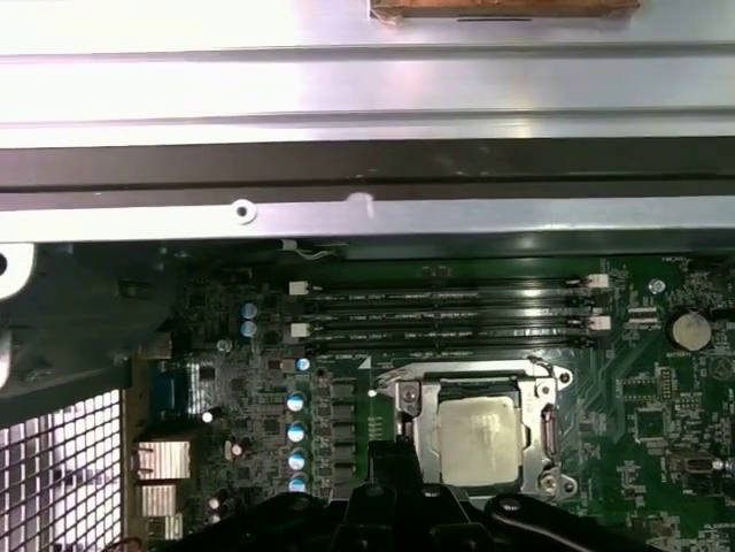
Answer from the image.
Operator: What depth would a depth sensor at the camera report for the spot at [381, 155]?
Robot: 8.8 cm
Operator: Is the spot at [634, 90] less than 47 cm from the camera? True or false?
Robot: true
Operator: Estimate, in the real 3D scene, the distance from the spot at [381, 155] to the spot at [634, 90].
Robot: 25.7 cm
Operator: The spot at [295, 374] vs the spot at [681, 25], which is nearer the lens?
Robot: the spot at [295, 374]
